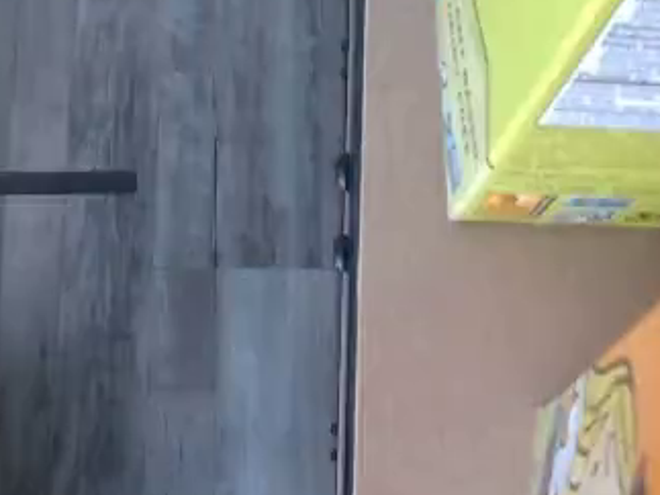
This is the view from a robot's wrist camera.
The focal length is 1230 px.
**What's the depth to the point at 233,326?**
38.9 inches.

**Assess if the point at 54,152 is at a larger distance from the camera than the point at 468,264. Reply YES or NO.**
YES

**How much farther into the scene does the point at 154,123 lie than the point at 428,86?**
Something like 29.4 inches.

**Is the point at 446,309 further away from the camera than the point at 43,142? Reply YES or NO.**
NO

**Kindly provide the distance between the point at 233,326 and the point at 446,309.**
approx 28.7 inches

**Calculate the distance from the point at 54,152 to the point at 43,142.**
About 0.5 inches apart.

